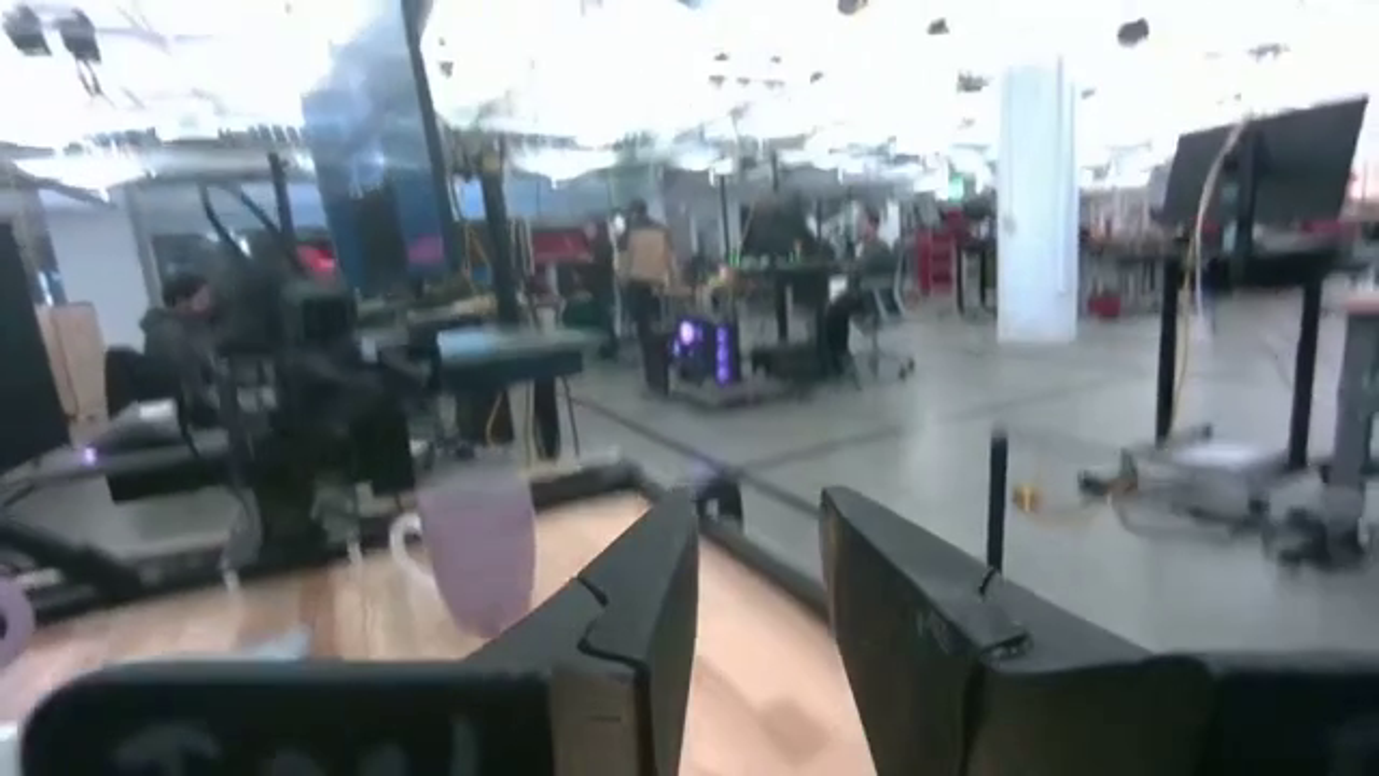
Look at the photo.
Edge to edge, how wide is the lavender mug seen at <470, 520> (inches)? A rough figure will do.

~5 inches

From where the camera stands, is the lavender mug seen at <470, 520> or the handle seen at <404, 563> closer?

The lavender mug

